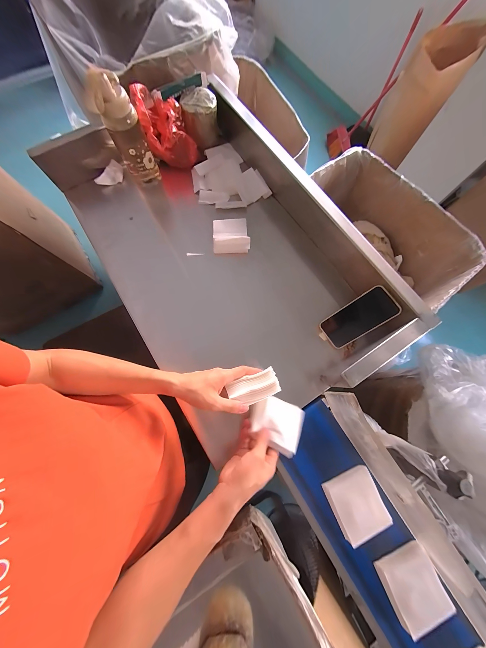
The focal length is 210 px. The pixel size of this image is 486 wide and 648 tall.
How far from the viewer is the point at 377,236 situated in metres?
0.877

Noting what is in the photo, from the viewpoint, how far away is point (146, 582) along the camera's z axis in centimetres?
27.6

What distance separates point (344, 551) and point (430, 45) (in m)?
2.021

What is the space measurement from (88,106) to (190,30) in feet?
1.400

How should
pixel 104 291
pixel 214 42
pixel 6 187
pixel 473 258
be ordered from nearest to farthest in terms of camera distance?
1. pixel 214 42
2. pixel 473 258
3. pixel 6 187
4. pixel 104 291

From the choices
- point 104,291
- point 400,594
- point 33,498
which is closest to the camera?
point 33,498

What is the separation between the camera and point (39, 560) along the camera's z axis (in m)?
0.159

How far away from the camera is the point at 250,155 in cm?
66.7

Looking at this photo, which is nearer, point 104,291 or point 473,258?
point 473,258

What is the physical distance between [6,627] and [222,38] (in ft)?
3.657

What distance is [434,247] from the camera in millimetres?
779

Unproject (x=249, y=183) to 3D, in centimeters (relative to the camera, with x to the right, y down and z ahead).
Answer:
(1.7, -40.2, 61.4)

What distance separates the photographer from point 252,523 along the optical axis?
34.6 centimetres

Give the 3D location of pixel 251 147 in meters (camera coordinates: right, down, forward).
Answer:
(0.026, -0.518, 0.628)

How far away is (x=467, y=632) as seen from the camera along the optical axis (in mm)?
390

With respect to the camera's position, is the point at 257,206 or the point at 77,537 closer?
the point at 77,537

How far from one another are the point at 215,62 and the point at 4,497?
1.009 meters

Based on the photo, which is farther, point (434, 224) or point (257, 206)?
point (434, 224)

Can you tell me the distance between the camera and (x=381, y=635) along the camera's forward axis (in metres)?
0.390

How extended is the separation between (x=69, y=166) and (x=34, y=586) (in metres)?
0.814

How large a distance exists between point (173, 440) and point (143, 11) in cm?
128.7

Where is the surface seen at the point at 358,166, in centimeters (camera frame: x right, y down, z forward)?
(42.5, -58.1, 79.1)

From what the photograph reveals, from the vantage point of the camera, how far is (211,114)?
1.854 ft
